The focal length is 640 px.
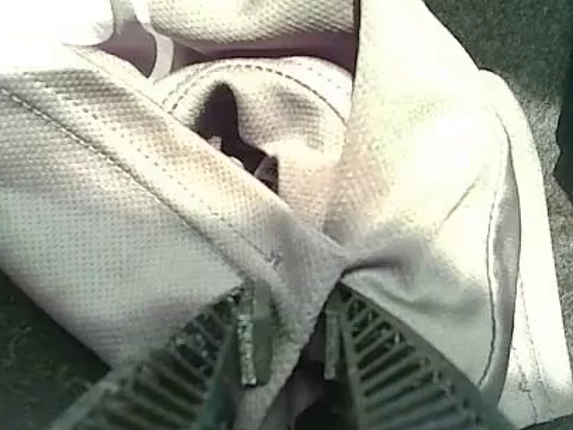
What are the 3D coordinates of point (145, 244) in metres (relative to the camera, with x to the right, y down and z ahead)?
(-0.030, 0.006, 0.135)

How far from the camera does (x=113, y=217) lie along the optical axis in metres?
0.135

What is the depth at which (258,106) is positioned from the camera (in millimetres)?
140

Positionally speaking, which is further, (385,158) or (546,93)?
(546,93)

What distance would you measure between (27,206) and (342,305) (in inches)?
2.74

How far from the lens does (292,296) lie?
13.3 cm

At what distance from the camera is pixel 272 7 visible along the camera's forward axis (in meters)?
0.139

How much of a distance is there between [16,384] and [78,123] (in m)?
0.104

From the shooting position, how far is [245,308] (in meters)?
0.124

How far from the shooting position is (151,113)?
13.0 centimetres

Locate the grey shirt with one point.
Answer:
[202,117]

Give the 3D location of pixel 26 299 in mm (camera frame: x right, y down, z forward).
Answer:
(-78, 25, 194)

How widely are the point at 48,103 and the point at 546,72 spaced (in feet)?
0.488

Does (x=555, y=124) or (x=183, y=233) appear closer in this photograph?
(x=183, y=233)

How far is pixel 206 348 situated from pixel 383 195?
4.7 centimetres

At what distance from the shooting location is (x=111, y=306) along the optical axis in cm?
13.9

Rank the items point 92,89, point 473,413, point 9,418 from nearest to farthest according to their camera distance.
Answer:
point 473,413
point 92,89
point 9,418

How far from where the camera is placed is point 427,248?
133 millimetres
